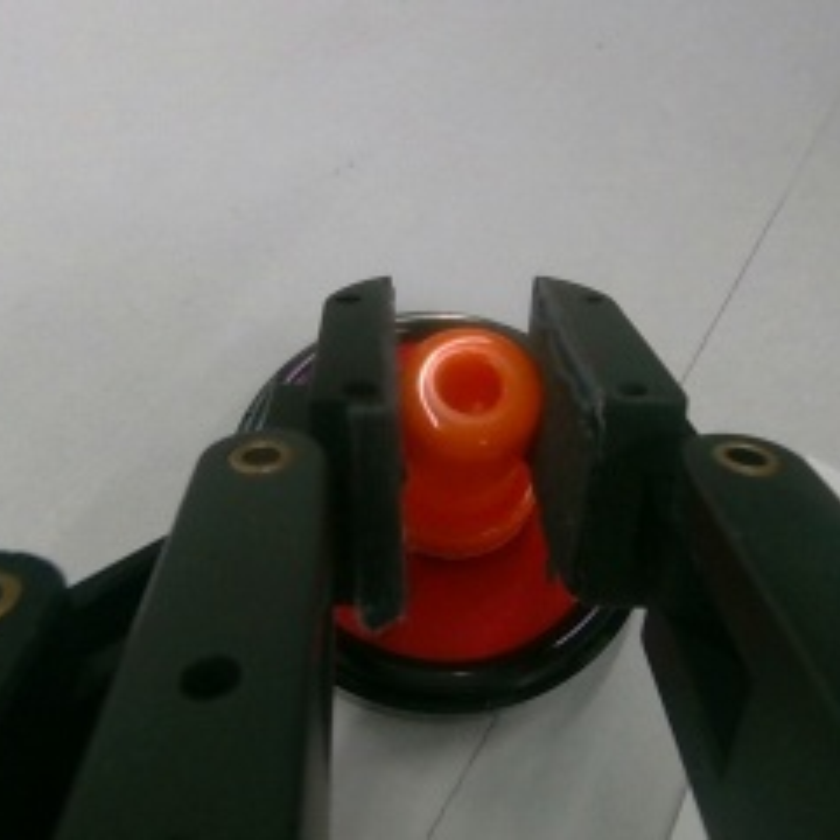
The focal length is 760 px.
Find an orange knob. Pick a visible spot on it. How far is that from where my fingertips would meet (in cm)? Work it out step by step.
Where the fingertips would meet: pixel (443, 387), depth ≈ 10.8 cm
Orange knob: pixel (467, 376), depth ≈ 10.0 cm
Forward = object depth − fingertip depth = 10.0 − 10.8 = -0.8 cm
Right of the fingertips ≈ 0.3 cm
Down from the fingertips ≈ -0.1 cm
Distance = √(forward² + right² + down²) = √((-0.8)² + 0.3² + (-0.1)²) = 0.9 cm
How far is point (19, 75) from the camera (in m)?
0.178
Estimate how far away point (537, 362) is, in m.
0.101
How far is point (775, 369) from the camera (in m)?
0.151
